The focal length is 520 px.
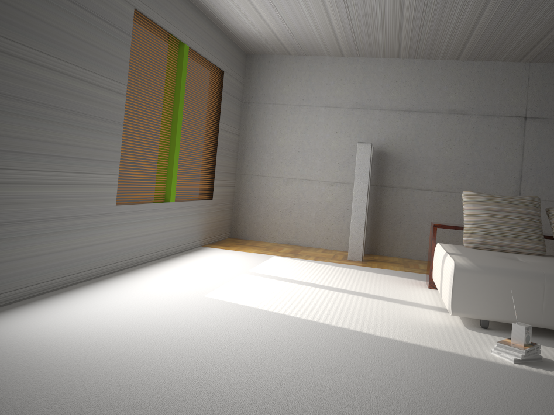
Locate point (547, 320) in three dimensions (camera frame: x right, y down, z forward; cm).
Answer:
(209, 86, 410)

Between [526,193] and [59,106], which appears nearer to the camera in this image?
[59,106]

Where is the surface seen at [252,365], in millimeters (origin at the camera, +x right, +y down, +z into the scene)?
(-139, 884, 2990)

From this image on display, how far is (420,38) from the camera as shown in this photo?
6922 millimetres

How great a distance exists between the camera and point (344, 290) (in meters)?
5.31

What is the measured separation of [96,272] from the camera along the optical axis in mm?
4792

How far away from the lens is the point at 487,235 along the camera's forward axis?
537 centimetres

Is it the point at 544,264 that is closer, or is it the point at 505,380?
the point at 505,380

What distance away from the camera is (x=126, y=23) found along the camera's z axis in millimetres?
4763

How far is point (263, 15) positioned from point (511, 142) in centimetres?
421

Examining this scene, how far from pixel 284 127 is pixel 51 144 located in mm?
5048

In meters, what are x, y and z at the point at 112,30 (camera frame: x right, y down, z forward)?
(-1.49, -1.60, 4.54)

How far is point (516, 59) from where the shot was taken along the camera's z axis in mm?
7589

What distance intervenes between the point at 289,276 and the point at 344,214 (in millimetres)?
2859

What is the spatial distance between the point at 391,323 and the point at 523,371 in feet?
3.50

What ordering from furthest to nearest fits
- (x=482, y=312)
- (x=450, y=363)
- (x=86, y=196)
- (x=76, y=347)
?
(x=86, y=196) → (x=482, y=312) → (x=450, y=363) → (x=76, y=347)

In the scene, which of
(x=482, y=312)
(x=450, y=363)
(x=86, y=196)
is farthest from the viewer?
(x=86, y=196)

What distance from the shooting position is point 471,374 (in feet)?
10.4

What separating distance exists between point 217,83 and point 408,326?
4.82m

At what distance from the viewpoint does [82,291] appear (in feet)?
14.0

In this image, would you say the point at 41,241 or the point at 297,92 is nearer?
the point at 41,241

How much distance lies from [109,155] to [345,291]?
265cm

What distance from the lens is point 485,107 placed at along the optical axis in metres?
7.86
